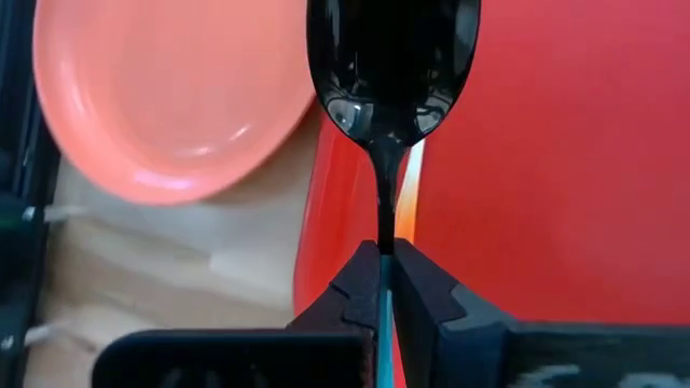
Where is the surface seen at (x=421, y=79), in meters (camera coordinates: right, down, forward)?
(0.018, -0.029, 0.088)

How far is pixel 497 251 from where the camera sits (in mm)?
194

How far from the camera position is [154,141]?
27.5 centimetres

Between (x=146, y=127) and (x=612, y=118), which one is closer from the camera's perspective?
(x=612, y=118)

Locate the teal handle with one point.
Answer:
[385, 282]

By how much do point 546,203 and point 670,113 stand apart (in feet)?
0.231

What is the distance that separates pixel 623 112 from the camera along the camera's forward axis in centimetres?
17.6

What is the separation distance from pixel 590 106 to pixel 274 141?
172 millimetres

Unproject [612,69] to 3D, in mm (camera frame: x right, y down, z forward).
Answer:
(135, -65, 178)

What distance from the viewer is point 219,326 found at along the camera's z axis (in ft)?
0.833

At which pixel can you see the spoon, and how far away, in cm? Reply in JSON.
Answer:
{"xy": [392, 65], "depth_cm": 8.6}

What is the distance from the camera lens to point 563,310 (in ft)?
0.602

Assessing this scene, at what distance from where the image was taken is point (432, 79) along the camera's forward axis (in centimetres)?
8.8

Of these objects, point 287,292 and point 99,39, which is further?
point 99,39

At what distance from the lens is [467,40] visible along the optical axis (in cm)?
8.5

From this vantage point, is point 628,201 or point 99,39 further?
point 99,39

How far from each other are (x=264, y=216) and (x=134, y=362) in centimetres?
21.1

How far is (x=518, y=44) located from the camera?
192 mm

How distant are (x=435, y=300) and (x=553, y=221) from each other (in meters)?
0.149
